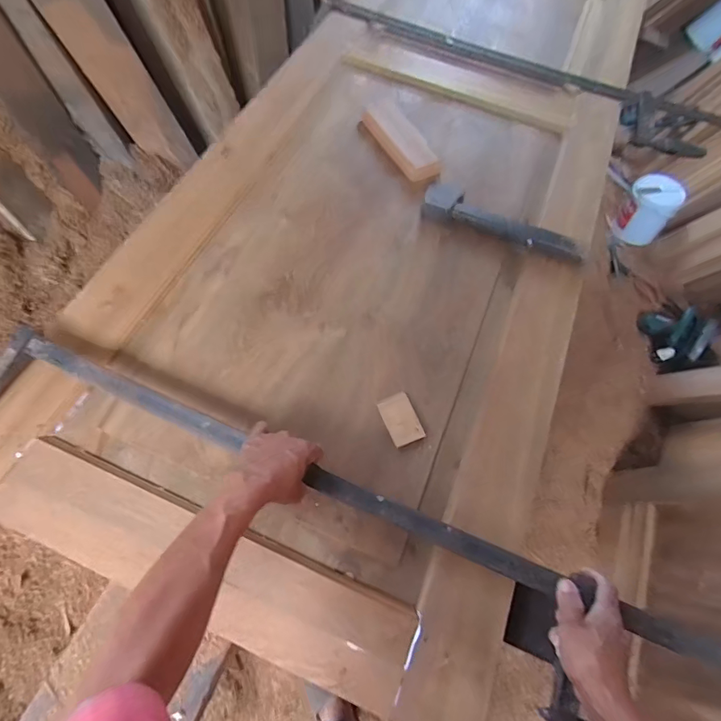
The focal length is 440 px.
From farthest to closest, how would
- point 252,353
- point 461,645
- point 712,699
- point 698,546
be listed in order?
point 698,546 > point 712,699 > point 252,353 > point 461,645

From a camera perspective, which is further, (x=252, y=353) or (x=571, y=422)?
(x=571, y=422)

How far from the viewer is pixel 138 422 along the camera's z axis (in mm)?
664

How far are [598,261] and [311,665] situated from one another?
1551 millimetres

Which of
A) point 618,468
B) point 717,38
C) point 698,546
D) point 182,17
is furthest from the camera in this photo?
point 717,38

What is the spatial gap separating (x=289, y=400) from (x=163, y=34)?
932 mm

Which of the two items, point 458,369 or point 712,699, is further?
point 712,699

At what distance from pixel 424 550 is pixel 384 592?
75 mm

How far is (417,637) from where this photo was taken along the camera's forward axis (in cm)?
55.2

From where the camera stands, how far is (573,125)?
3.177 feet

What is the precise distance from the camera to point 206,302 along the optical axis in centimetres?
76.5

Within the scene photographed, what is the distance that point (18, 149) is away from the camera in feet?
3.000

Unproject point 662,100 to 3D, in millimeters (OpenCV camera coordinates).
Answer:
(1114, -960, 1634)

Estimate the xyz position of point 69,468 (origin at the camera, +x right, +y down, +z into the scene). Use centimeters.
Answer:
(-40.8, 15.1, 62.0)

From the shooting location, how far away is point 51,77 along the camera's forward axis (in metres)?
0.913

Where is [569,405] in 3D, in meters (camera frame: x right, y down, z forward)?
(0.694, 0.148, 1.470)

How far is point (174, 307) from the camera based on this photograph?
0.756 m

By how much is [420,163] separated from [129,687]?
0.908 meters

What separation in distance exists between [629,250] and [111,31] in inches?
65.96

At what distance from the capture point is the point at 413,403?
0.697 m

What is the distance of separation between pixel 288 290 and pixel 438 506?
43.5 centimetres

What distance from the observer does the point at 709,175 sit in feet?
4.313

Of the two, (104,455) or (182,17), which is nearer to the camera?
(104,455)
